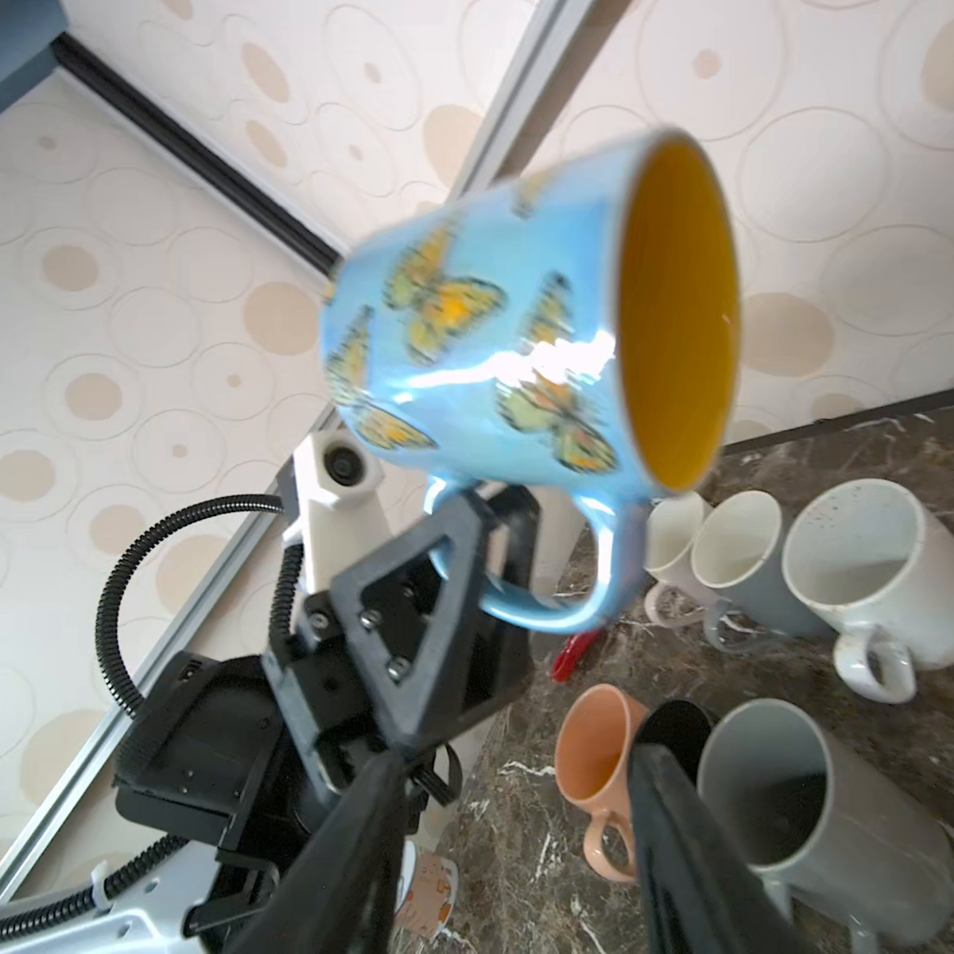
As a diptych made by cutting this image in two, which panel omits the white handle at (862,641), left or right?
Left.
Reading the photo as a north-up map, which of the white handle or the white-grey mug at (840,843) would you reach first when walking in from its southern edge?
The white-grey mug.
